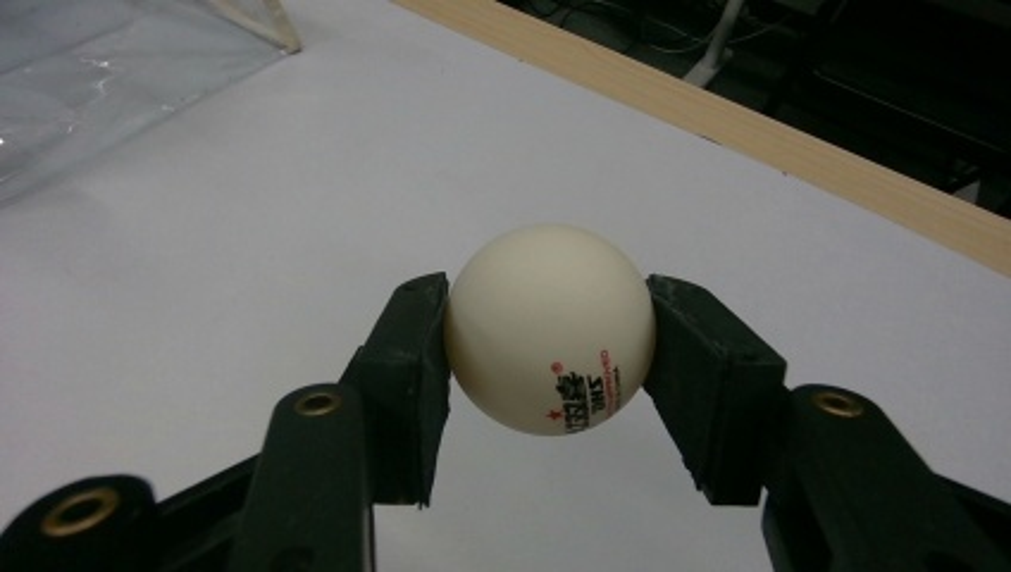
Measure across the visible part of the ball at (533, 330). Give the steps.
Real size ≈ 3.4 cm
Opposite edges: (447, 330), (654, 330)
Apparent size = 654 − 447 = 207 px
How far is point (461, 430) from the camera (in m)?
0.216
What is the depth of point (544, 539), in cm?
19.4
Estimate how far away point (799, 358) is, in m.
0.251
